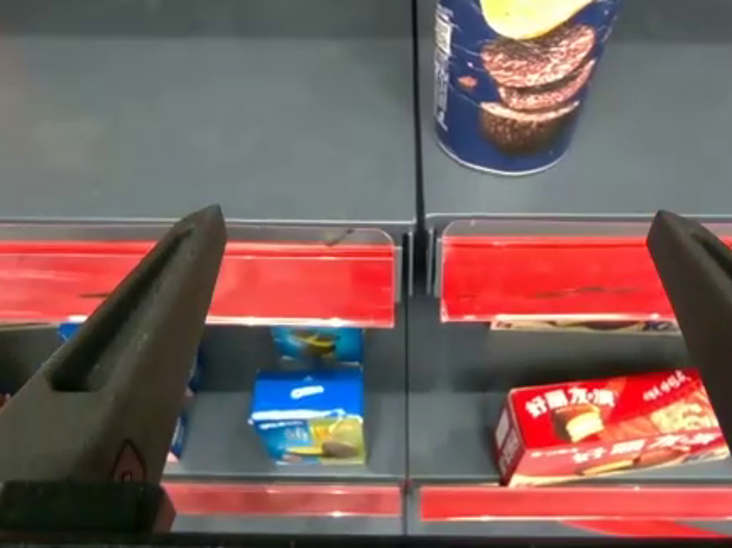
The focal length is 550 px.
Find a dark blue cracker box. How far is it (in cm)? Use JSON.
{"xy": [308, 403], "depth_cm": 48.0}
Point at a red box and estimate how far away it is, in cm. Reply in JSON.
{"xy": [585, 428], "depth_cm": 49.2}
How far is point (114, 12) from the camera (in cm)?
34.3
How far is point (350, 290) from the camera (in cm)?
25.0
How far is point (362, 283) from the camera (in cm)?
24.9
